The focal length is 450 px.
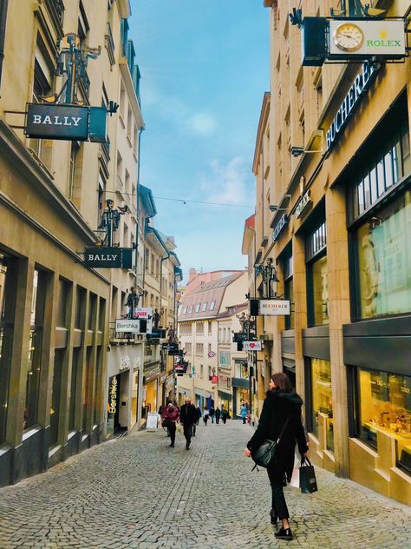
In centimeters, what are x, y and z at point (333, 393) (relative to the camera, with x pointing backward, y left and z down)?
(-938, -266, 246)

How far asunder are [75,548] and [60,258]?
7.67 meters

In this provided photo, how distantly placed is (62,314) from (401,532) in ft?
32.2

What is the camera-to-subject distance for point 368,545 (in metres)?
4.30

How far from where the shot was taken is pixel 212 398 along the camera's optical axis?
58500 mm

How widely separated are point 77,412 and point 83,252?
4.89m

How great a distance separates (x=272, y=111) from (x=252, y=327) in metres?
15.1

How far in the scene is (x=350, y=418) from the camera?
8805 millimetres

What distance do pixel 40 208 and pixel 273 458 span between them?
7024 mm

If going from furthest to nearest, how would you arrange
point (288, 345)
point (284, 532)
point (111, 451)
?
point (288, 345) > point (111, 451) > point (284, 532)

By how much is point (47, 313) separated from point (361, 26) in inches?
331

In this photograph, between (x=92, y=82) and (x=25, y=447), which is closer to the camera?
(x=25, y=447)

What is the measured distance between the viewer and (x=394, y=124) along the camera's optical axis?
22.5 ft

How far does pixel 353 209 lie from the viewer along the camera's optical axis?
923cm

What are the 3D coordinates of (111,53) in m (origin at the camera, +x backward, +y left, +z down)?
(-19.06, 3.97, -9.31)

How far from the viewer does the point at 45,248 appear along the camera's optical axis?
9.73 meters

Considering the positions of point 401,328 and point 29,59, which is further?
point 29,59

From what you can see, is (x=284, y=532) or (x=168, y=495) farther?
(x=168, y=495)

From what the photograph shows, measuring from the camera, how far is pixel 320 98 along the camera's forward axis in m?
12.7

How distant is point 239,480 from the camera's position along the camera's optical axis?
8320 millimetres

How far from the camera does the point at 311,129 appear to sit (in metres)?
12.6

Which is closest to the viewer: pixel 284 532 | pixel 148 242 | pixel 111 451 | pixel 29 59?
pixel 284 532

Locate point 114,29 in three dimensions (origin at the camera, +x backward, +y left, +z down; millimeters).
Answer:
(-20250, 4100, -10940)
